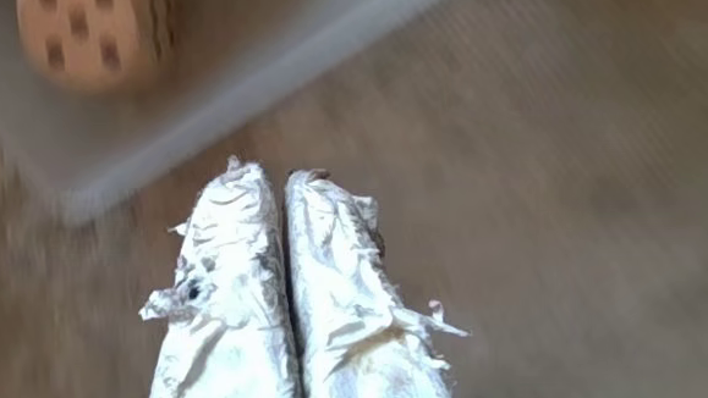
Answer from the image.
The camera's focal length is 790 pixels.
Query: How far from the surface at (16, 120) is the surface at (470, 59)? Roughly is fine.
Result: 214 millimeters
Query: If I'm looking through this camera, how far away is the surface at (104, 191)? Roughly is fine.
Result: 378 millimeters
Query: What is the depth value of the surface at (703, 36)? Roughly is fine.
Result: 337 millimeters
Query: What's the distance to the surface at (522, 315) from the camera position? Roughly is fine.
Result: 387 millimeters
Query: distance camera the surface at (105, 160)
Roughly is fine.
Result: 371 millimeters
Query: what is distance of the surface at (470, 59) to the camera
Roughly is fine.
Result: 345 millimeters
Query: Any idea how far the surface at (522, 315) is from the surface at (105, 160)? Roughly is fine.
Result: 212 millimeters
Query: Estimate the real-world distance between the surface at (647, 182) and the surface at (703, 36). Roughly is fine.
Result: 62 millimeters
